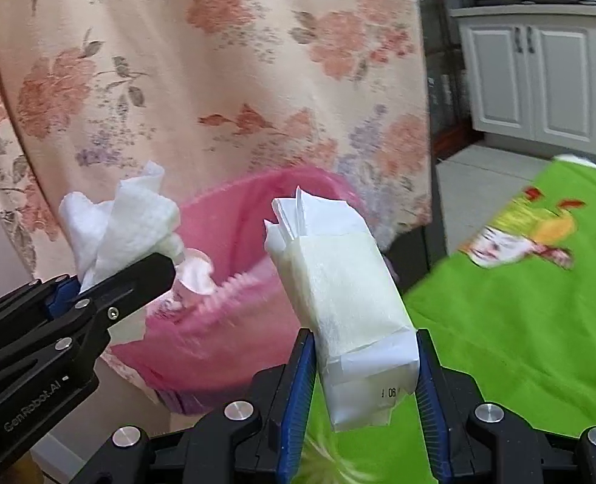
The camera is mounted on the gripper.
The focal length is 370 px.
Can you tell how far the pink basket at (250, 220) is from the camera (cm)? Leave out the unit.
43.4
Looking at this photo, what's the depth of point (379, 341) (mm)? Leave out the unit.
103
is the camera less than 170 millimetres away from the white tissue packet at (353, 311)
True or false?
True.
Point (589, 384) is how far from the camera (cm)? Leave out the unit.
16.2
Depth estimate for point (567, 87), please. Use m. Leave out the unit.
1.231
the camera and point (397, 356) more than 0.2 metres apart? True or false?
False.
